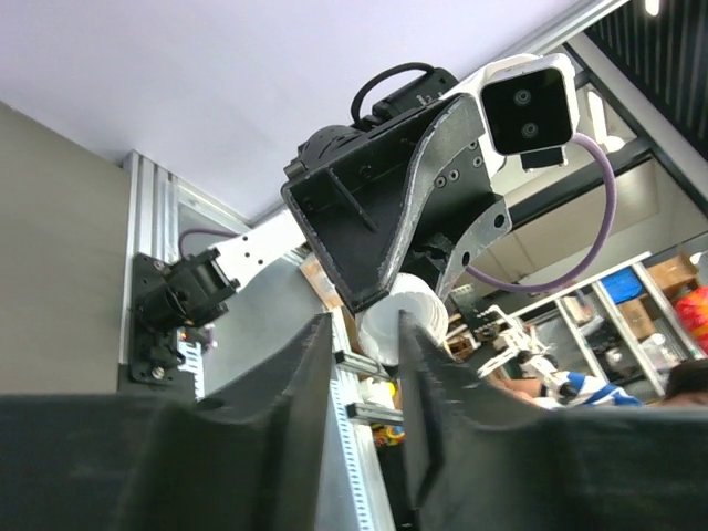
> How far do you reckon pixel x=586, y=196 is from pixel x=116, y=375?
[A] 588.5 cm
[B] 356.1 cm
[B]
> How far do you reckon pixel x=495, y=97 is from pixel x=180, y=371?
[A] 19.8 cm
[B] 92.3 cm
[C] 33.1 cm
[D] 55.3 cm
[D]
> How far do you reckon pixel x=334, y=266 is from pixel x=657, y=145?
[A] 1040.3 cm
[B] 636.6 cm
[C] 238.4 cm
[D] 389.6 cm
[D]
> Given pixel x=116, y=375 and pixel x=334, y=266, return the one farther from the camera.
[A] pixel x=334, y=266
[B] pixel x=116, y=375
[B]
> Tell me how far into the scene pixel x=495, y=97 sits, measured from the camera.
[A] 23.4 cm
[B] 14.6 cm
[A]
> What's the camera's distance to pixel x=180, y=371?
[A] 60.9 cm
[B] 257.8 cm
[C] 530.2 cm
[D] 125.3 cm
[A]
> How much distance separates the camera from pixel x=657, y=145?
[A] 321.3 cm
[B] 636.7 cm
[A]
